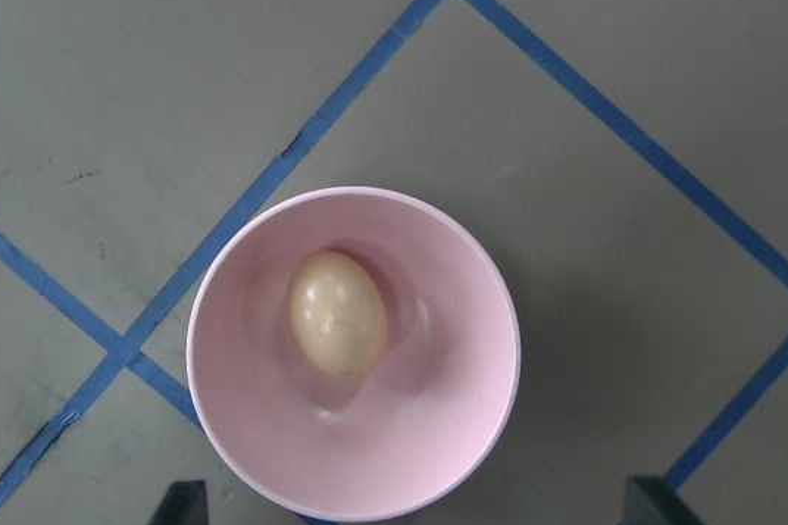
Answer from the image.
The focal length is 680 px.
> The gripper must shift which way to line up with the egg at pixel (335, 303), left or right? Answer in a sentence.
From the hand's current position, the egg at pixel (335, 303) is to the left.
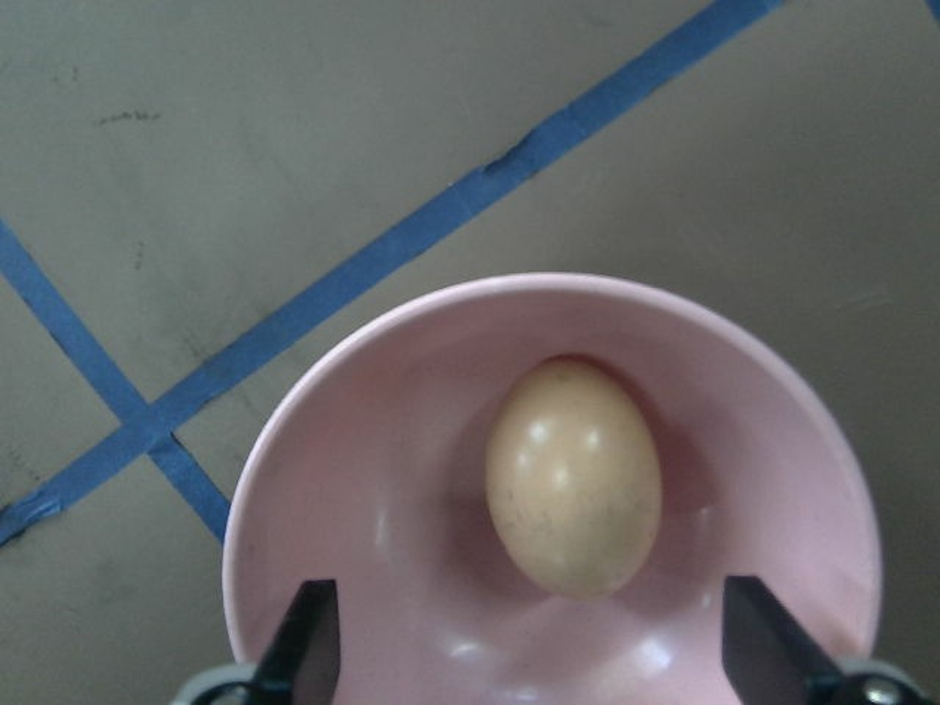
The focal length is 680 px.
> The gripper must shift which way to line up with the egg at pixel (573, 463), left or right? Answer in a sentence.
From the hand's current position, the egg at pixel (573, 463) is to the right.
